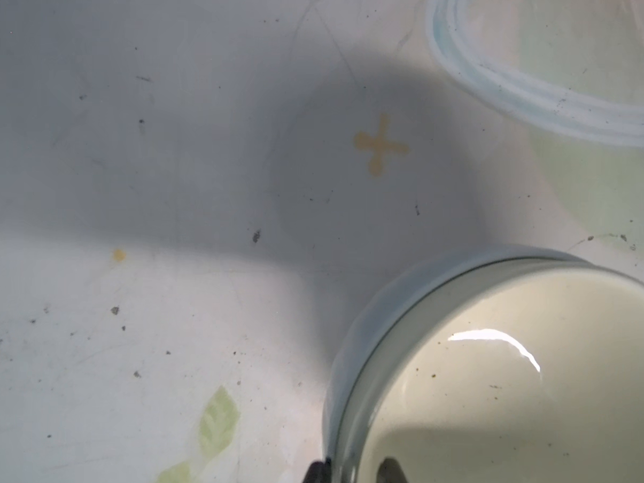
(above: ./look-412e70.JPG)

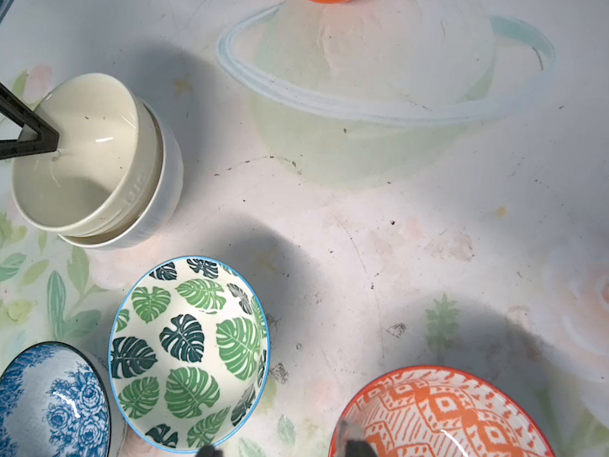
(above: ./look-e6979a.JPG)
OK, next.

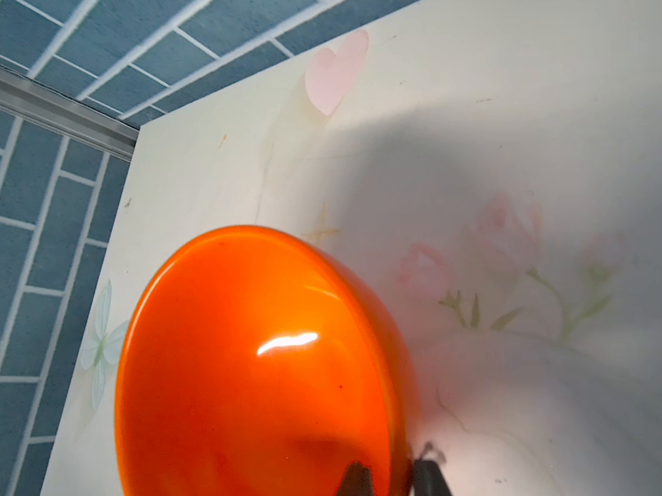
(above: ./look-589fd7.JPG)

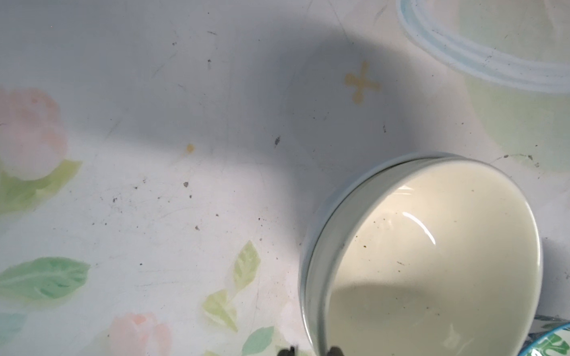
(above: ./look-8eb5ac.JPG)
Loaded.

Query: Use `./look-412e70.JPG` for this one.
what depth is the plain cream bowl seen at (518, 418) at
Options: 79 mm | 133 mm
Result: 133 mm
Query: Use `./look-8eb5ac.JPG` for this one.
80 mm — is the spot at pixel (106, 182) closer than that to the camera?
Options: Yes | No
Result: No
